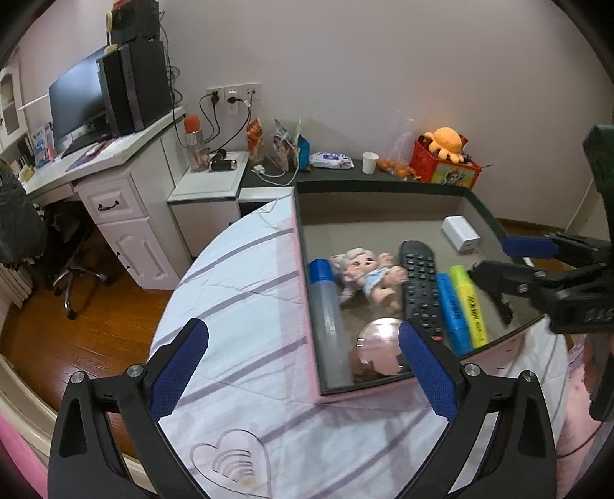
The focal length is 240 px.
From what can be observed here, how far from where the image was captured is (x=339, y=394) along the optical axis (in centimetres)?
13.5

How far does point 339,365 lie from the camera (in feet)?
0.547

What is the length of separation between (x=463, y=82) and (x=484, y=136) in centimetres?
36.9

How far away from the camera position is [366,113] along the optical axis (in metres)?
0.945

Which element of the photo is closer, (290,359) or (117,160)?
(290,359)

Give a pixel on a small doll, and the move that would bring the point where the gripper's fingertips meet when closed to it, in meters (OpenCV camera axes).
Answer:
[365,275], offset (0.058, -0.015, 0.077)

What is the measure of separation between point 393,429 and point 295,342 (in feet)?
0.399

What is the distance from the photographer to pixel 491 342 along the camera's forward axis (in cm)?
14.1

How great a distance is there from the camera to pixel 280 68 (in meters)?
0.797

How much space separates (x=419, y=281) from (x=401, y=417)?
0.140 m

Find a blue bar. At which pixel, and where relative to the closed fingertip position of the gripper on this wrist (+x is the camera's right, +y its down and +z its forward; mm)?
(453, 313), offset (157, 28, 72)

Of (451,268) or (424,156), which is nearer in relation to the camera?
(451,268)

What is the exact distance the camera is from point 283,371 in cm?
18.5

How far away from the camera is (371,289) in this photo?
194 millimetres

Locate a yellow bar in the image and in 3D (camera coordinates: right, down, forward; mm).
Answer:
[470,303], at (186, 56, 207)

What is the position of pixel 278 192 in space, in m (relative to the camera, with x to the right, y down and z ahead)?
(-0.090, -0.234, 0.904)

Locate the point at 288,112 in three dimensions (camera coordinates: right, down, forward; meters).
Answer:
(-0.058, -0.643, 0.952)

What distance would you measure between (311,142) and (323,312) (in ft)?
3.418

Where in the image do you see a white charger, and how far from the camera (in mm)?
[461,234], 272 mm

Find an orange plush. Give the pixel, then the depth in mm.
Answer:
[443,155], 867 mm

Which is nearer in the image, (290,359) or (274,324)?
(290,359)

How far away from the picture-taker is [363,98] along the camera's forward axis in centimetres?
89.1

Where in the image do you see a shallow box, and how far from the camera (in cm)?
(305,276), 19.0 cm
